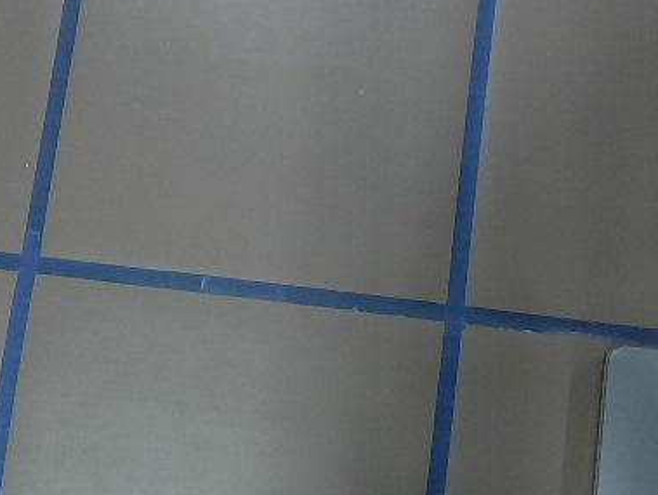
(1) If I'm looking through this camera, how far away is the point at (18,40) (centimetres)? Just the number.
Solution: 48.0
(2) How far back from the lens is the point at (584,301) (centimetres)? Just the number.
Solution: 44.9
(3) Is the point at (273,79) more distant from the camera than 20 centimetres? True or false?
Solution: True
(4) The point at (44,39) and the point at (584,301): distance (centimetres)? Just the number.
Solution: 34.6
